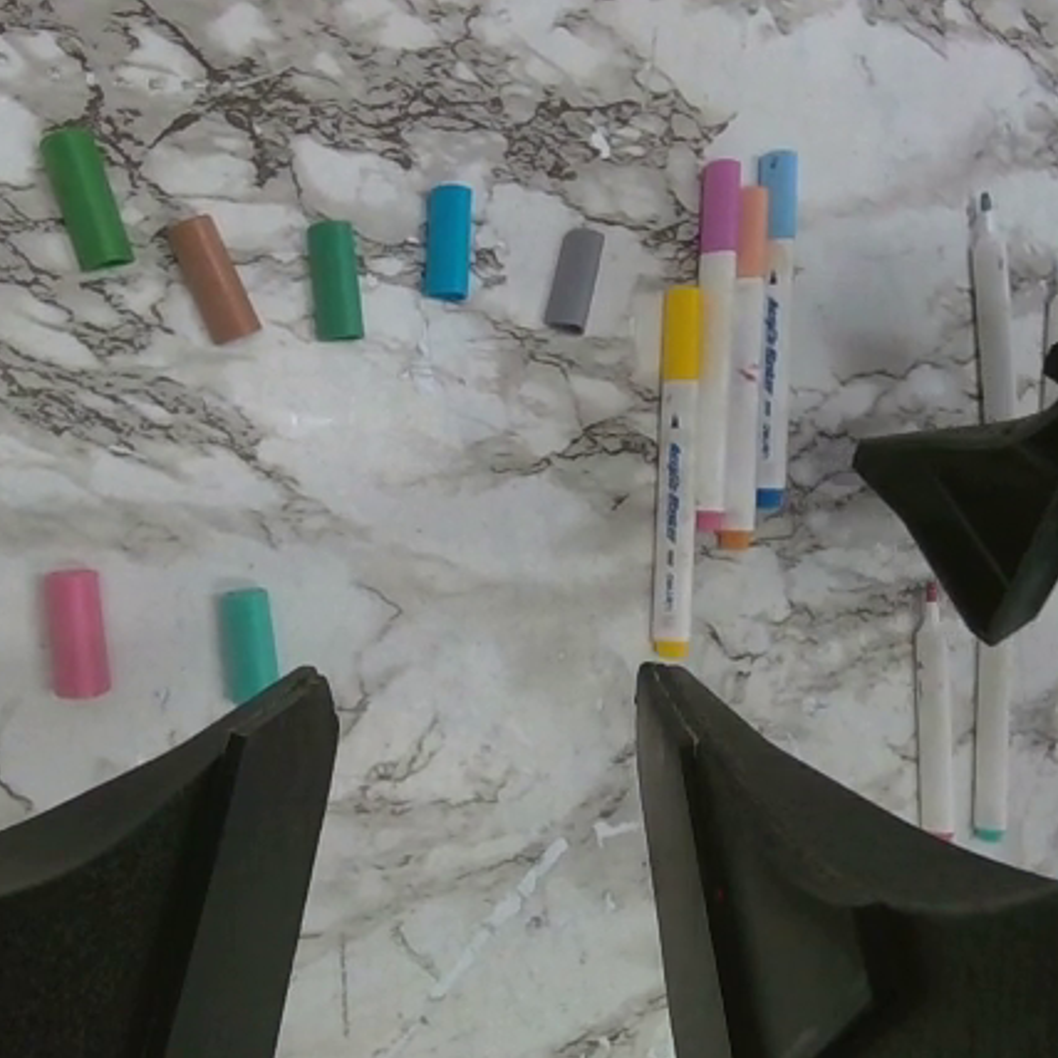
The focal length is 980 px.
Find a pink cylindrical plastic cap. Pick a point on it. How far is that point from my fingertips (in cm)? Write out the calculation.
Where the fingertips would meet: pixel (482, 686), depth ≈ 14.9 cm
Pink cylindrical plastic cap: pixel (70, 590), depth ≈ 23.1 cm
Ahead = object depth − fingertip depth = 23.1 − 14.9 = 8.2 cm
Right of the fingertips ≈ -10.3 cm
Down from the fingertips ≈ -1.2 cm
Straight-line distance = √(ahead² + right² + down²) = √(8.2² + (-10.3)² + (-1.2)²) = 13.2 cm
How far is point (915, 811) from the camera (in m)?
0.412
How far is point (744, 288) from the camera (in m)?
0.329
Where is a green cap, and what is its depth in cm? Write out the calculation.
Location: (330, 241)
Edges: (329, 220), (340, 339)
Size in pixels = √((340 − 329)² + (339 − 220)²) = 120 px
True size ≈ 3.1 cm
Distance from the camera = focal length × true size ÷ size in pixels = 980 × 3.1 ÷ 120 = 25.3 cm
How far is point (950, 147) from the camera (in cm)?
38.7
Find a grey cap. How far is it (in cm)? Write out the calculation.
Location: (583, 244)
Edges: (562, 331), (586, 230)
Size in pixels = √((586 − 562)² + (331 − 230)²) = 104 px
True size ≈ 3.2 cm
Distance from the camera = focal length × true size ÷ size in pixels = 980 × 3.2 ÷ 104 = 30.2 cm
